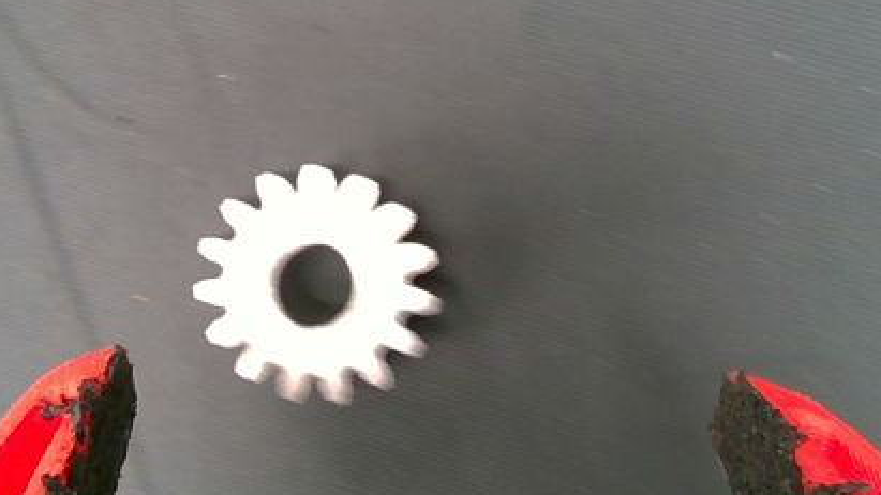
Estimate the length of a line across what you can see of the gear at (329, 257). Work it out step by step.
Actual span ≈ 3.7 cm
Endpoints: (277, 369), (368, 177)
Span in pixels = √((368 − 277)² + (369 − 177)²) = 212 px
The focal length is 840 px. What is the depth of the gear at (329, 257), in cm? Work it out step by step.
Depth = focal length × actual span ÷ span in pixels = 840 × 3.7 ÷ 212 = 14.7 cm
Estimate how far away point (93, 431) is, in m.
0.081
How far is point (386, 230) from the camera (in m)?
0.141
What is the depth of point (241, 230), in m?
0.145
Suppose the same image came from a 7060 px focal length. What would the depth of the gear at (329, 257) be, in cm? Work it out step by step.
Depth = focal length × actual span ÷ span in pixels = 7060 × 3.7 ÷ 212 = 123.2 cm
